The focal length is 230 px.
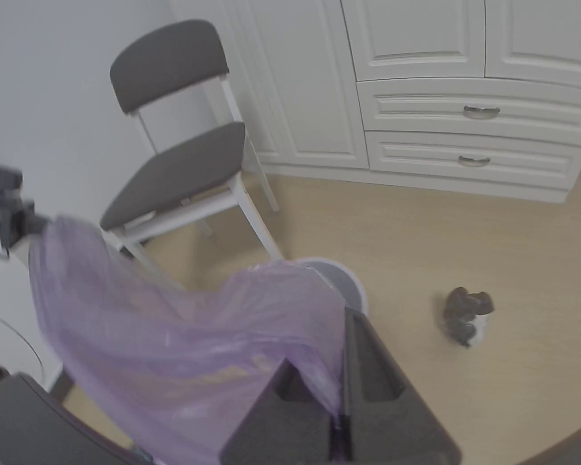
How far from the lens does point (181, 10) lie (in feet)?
2.31

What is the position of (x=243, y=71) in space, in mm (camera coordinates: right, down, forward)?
(-222, -646, 823)

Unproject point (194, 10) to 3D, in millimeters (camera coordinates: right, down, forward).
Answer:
(-457, -886, 682)

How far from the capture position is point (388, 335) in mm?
543

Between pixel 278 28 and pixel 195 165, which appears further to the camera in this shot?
pixel 278 28

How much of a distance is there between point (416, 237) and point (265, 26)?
903 mm

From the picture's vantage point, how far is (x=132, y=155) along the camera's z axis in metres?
1.03

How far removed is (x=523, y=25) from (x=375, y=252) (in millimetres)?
794

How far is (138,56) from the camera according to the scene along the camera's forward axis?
1.746 feet

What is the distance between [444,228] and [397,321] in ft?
1.18

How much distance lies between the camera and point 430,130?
0.61 metres

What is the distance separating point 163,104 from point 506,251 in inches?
64.16

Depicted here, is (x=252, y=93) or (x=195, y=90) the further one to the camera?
(x=195, y=90)

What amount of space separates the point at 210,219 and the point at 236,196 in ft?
2.34

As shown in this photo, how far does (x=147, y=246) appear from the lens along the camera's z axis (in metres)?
1.18

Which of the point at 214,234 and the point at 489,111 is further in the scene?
the point at 214,234

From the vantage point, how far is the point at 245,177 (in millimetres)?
1342

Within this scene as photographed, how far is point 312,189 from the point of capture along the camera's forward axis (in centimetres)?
105.6

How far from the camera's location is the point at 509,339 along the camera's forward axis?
0.40 metres

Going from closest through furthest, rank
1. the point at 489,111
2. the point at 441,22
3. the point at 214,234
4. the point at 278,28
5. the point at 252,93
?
the point at 441,22, the point at 489,111, the point at 278,28, the point at 252,93, the point at 214,234

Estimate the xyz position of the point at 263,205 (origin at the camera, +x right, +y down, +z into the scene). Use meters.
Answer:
(-0.128, -0.123, 1.092)

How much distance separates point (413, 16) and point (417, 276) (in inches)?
29.13

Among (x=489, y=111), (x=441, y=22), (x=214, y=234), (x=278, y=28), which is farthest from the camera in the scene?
(x=214, y=234)
